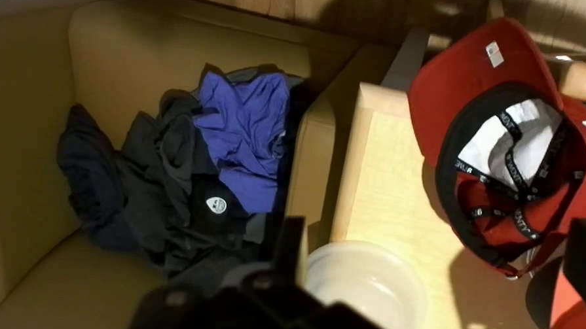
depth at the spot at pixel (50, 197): 1.113 m
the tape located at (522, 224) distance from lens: 0.488 m
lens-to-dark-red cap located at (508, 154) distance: 0.524 m
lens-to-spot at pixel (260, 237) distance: 0.992 m
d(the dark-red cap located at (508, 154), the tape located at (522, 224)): 0.084 m
